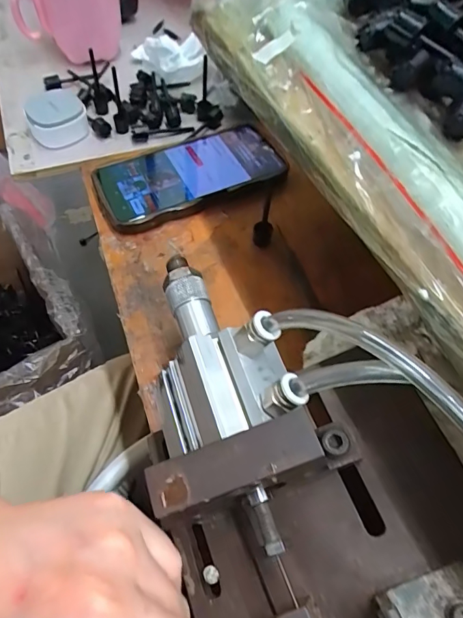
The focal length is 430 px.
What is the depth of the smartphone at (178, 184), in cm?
38.7
